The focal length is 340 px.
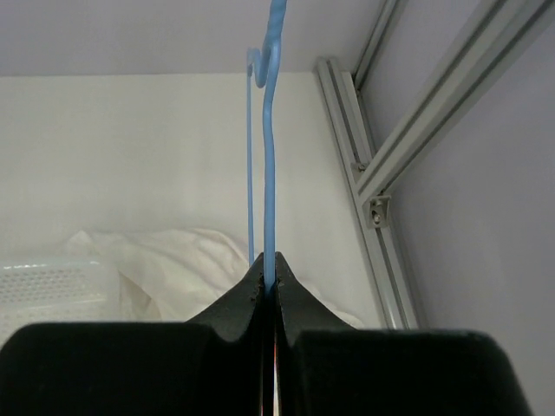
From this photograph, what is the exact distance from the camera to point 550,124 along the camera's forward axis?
31.6 centimetres

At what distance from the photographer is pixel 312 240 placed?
0.570 metres

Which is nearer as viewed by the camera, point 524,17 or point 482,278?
point 524,17

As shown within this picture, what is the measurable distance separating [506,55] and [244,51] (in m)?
0.486

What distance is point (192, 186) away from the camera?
58.6cm

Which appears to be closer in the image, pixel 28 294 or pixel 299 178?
pixel 28 294

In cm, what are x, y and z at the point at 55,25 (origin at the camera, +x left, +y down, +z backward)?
(36.7, -30.6, -55.4)

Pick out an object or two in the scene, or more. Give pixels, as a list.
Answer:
- thin blue hanger (272, 156)

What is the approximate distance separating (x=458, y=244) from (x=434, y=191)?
3.44 inches

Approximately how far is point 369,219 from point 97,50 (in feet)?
1.858

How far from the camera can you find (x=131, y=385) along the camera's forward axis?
3.0cm

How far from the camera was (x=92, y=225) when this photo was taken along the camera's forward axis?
541 mm

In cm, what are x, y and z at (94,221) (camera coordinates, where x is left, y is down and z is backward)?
(29.4, 1.7, -54.4)

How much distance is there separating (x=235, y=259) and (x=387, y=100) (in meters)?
0.406

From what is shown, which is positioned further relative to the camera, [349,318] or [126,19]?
[126,19]

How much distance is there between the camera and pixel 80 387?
0.099 ft

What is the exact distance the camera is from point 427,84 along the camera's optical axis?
348 mm

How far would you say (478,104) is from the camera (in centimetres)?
40.0
